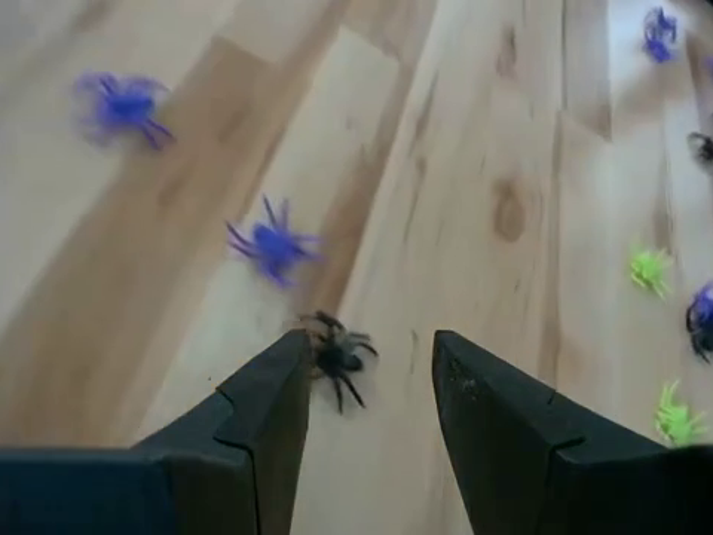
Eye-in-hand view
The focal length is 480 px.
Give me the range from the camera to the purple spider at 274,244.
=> approximately 17.1 cm
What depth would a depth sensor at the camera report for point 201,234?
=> approximately 16.0 cm
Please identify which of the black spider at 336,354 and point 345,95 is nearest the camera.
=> the black spider at 336,354
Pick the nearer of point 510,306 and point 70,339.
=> point 70,339
